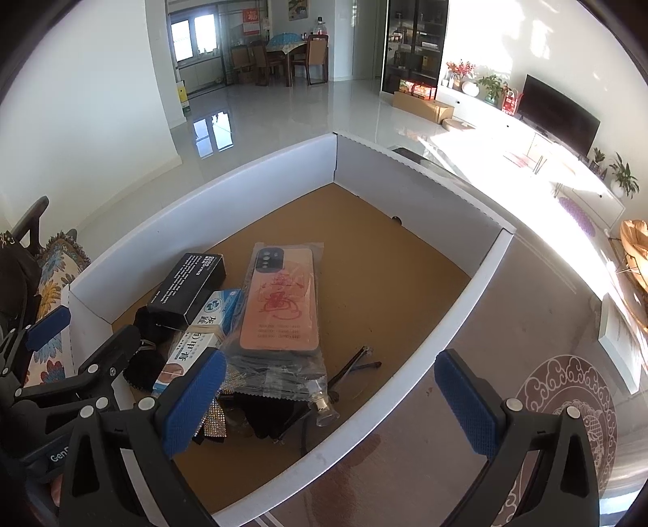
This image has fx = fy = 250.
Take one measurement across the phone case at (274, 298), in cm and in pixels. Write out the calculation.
Physical span ≈ 6.7 cm
Endpoints: (247, 298), (315, 299)
Apparent span = √((315 − 247)² + (299 − 298)²) = 68 px
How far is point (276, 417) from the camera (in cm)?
17.3
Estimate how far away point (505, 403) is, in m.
0.06
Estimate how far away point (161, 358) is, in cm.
22.0
